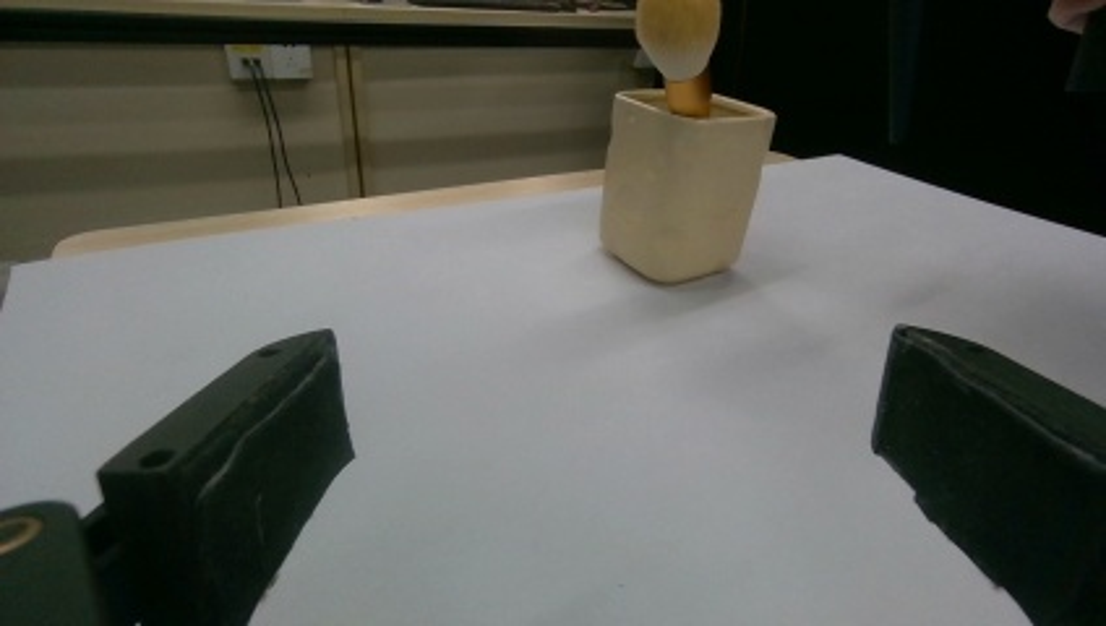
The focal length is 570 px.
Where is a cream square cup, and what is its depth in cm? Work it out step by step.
Position in the image: (684, 163)
Edges: (672, 284), (693, 118)
Apparent span = √((693 - 672)² + (284 - 118)²) = 167 px
Real span ≈ 10.5 cm
Distance from the camera = focal length · real span / apparent span = 570 · 10.5 / 167 = 35.8 cm
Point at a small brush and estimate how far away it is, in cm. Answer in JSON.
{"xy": [666, 45], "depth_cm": 28.0}
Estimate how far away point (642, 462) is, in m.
0.236
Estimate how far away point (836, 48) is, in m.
1.070
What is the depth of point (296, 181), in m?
1.421
